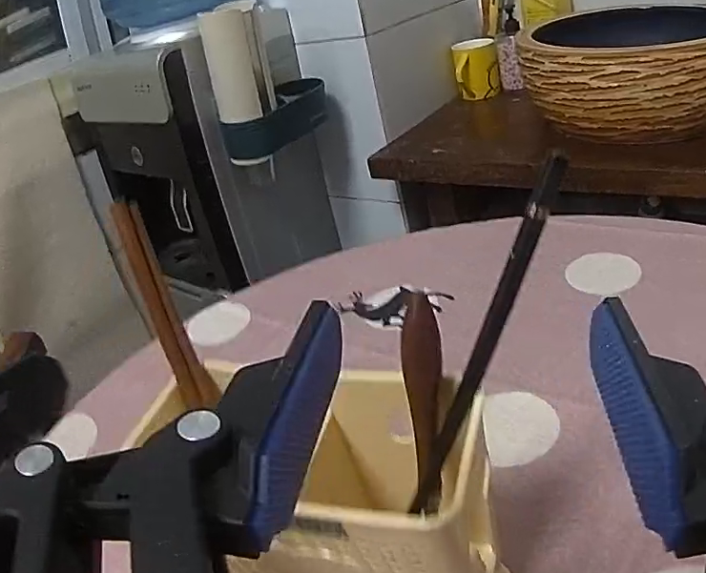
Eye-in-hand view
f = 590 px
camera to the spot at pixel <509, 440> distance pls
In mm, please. Approximately 384 mm.
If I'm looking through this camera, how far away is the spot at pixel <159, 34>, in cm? Roughly 85.8 cm.
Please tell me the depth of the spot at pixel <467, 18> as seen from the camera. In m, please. Somewhere near 1.091 m.
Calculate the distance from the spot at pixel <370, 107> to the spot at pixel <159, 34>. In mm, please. About 378 mm.
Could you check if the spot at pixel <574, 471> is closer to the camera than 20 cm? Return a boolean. false
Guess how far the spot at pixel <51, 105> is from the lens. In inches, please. Approximately 38.2 in.
